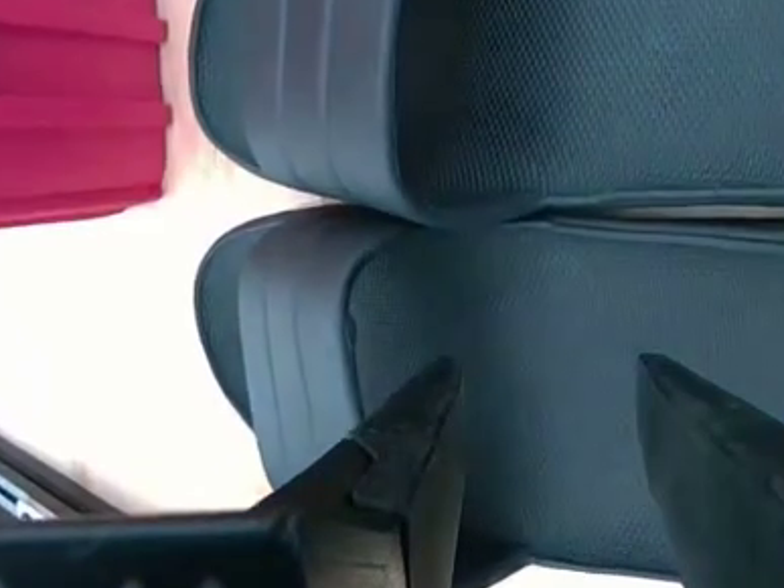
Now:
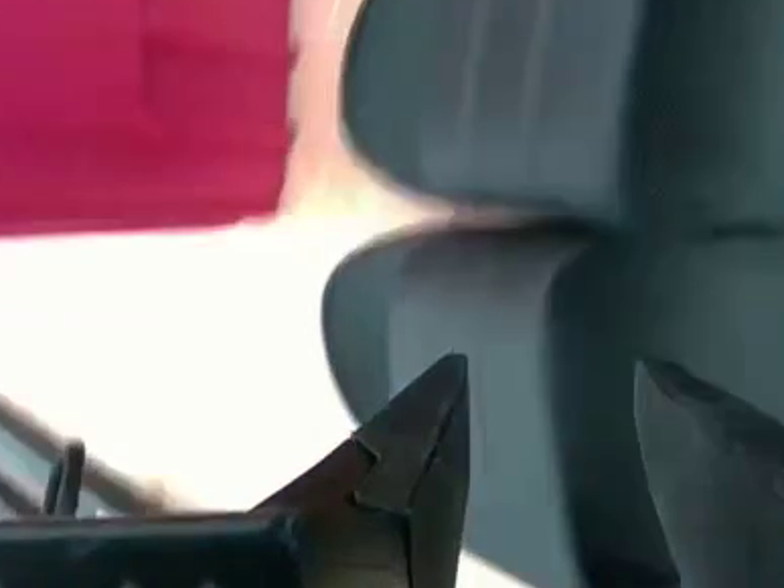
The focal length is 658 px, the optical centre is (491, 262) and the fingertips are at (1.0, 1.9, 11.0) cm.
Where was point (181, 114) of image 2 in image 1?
[39, 103]
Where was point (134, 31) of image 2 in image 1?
out of view
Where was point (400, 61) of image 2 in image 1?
[232, 45]
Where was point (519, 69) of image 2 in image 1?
[314, 57]
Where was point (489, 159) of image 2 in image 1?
[297, 147]
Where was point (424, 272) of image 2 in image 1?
[268, 256]
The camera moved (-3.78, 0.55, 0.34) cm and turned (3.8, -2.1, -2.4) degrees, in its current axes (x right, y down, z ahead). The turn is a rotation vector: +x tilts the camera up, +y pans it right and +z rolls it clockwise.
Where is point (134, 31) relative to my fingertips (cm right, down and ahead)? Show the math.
Same point in image 1: out of view, so can't triangulate
Depth: about 21.6 cm
Right of the camera = (x - centre x) * depth / focal length = (134 - 491) * 21.6 / 658 = -11.7 cm
Down from the camera = (y - centre y) * depth / focal length = (31 - 262) * 21.6 / 658 = -7.6 cm
From the fingertips = (right, down, depth) - fingertips = (-11.7, -7.6, 21.6) - (1.0, 1.9, 11.0) = (-12.7, -9.5, 10.6) cm
If I closed now, would that point be between the fingertips? no
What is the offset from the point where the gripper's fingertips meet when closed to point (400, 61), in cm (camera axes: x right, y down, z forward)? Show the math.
Same point in image 1: (232, 45)
Lens distortion: small
Corrected for the turn = (232, 45) rotated by (-3.8, 2.1, 2.4) degrees = (272, 85)
Disparity in x = 272 - 400 = -128 px
Pixels from centre = 272 - 491 = -219 px
Depth = (focal length * move right - pixels from centre * move ahead) / disparity = (658 * (-3.78) - (-219) * 0.34) / (-128) = (-2487.24 - (-74.46)) / (-128) = -2412.78 / (-128) = 18.8 cm
Right of the camera = (x - centre x) * depth / focal length = (400 - 491) * 18.8 / 658 = -2.6 cm
Down from the camera = (y - centre y) * depth / focal length = (61 - 262) * 18.8 / 658 = -5.7 cm
From the fingertips = (right, down, depth) - fingertips = (-2.6, -5.7, 18.8) - (1.0, 1.9, 11.0) = (-3.6, -7.6, 7.8) cm
If I closed now, would that point be between the fingertips? no
